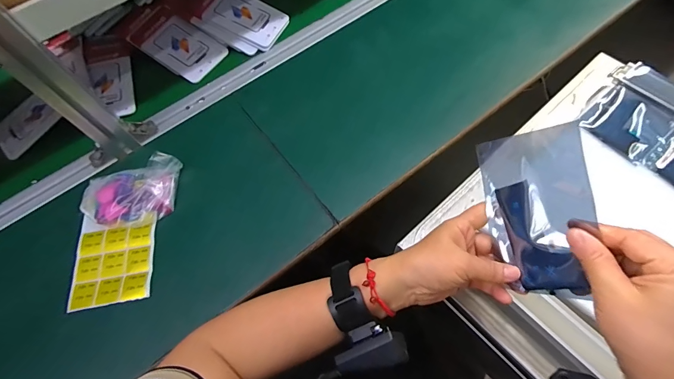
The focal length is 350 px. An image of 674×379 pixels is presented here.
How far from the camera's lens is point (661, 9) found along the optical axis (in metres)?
1.562

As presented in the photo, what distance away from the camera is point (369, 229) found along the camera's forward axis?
51.8 centimetres

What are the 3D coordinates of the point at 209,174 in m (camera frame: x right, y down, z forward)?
(-0.185, -0.021, 0.503)

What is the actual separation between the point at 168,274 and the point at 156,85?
323mm

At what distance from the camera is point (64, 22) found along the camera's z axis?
385 millimetres

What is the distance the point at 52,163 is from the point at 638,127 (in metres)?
0.867

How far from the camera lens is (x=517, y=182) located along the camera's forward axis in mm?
327

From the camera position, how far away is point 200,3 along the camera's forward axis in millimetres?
597

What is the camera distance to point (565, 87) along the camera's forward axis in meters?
0.567

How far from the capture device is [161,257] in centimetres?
44.9

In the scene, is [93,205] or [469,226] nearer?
[469,226]

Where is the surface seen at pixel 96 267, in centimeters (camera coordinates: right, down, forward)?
(-31.1, 10.1, 44.8)

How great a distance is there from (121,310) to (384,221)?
1.206ft

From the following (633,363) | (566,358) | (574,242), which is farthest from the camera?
(566,358)

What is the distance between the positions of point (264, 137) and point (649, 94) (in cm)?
57.4

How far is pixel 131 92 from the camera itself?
22.68 inches

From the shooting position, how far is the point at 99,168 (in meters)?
0.517

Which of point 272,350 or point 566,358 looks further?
point 566,358

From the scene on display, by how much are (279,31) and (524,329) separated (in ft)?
1.920

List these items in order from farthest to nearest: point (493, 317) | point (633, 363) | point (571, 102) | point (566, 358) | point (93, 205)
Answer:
point (571, 102)
point (93, 205)
point (493, 317)
point (566, 358)
point (633, 363)

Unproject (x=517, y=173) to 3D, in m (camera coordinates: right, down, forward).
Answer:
(0.171, -0.015, 0.328)

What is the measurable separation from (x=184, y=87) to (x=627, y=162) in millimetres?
667

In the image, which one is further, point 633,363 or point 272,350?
point 272,350
